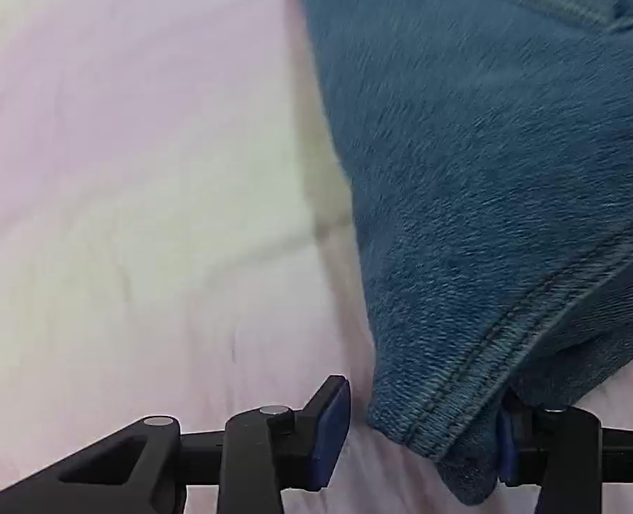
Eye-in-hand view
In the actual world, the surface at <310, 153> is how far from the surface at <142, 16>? distance from the surface at <310, 153> to the surface at <142, 16> is roughly 196 mm
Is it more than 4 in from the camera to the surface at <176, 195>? yes
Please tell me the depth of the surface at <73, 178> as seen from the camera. Relative to the camera, the surface at <73, 178> sits at a depth of 263 mm.
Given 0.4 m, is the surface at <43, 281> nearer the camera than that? yes
